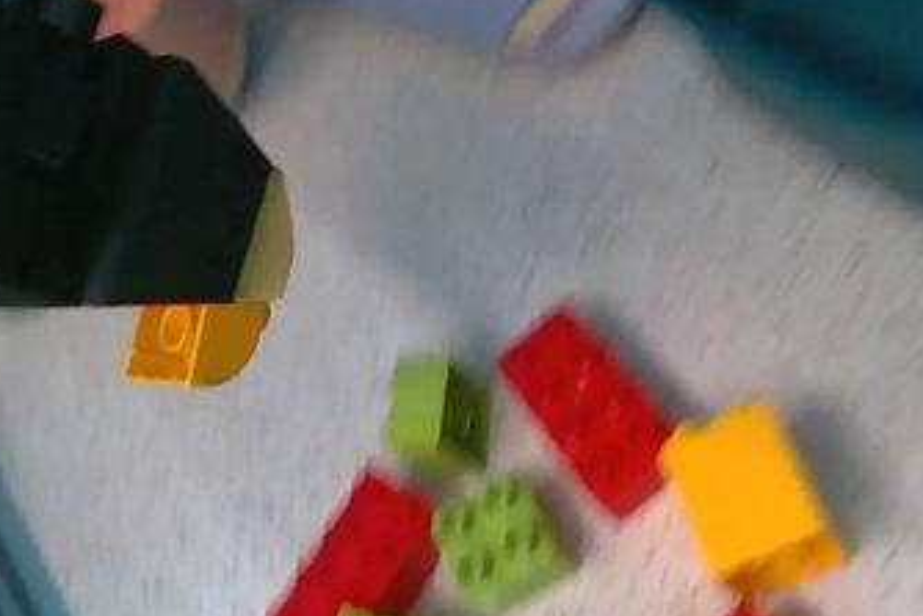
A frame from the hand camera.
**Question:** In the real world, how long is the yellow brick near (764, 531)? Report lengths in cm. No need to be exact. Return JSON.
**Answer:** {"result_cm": 5}

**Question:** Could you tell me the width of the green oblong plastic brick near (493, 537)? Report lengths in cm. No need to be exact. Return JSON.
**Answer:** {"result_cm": 3}

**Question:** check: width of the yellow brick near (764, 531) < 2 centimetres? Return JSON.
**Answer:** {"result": false}

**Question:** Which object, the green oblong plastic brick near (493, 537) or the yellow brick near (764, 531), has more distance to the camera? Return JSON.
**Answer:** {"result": "green oblong plastic brick"}

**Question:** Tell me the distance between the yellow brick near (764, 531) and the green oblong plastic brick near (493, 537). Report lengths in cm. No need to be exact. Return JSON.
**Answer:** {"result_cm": 8}

